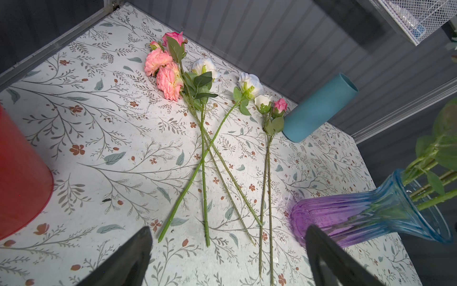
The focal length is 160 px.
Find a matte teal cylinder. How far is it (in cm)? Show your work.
Position in the image: (329, 99)
Edge pixels: (309, 97), (327, 120)
Span in the image = √((327 - 309)² + (120 - 97)²) = 29 px
True span ≈ 8.2 cm
Depth = focal length · true span / span in the image = 160 · 8.2 / 29 = 45.2 cm
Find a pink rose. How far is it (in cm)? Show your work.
Position in the image: (157, 58)
Edge pixels: (144, 67), (167, 52)
Span in the image = √((167 - 144)² + (67 - 52)²) = 27 px
True span ≈ 6.2 cm
Depth = focal length · true span / span in the image = 160 · 6.2 / 27 = 36.7 cm
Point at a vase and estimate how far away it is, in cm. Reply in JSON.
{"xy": [359, 217], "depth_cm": 27.4}
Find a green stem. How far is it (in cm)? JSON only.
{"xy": [203, 155], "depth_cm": 33.5}
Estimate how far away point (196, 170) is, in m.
0.321
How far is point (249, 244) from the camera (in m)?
0.309
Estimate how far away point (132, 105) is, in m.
0.333
